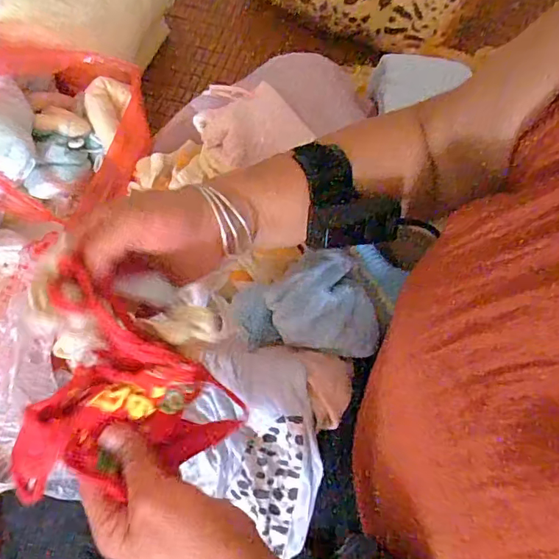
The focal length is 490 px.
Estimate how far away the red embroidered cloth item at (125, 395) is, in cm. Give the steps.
Edges: (78, 263), (78, 475)
Real size ≈ 13.3 cm
Size in the image = 475 − 263 = 212 px
Distance = focal length × real size ÷ size in the image = 490 × 13.3 ÷ 212 = 30.7 cm
